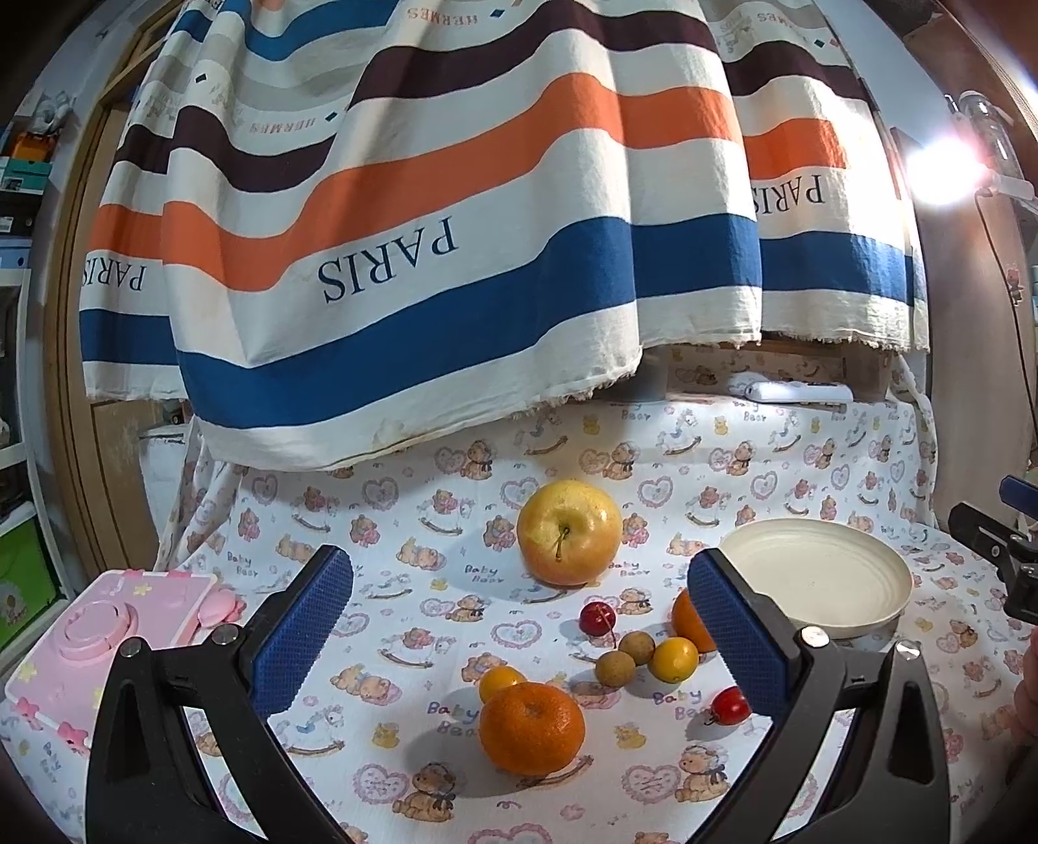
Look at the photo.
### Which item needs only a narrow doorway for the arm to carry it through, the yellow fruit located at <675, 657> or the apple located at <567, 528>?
the yellow fruit

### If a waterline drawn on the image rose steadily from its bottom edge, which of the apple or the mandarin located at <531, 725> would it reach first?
the mandarin

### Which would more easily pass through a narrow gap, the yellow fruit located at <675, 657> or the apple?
the yellow fruit

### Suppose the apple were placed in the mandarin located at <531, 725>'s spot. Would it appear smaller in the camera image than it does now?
no

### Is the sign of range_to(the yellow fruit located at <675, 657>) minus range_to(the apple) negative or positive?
negative

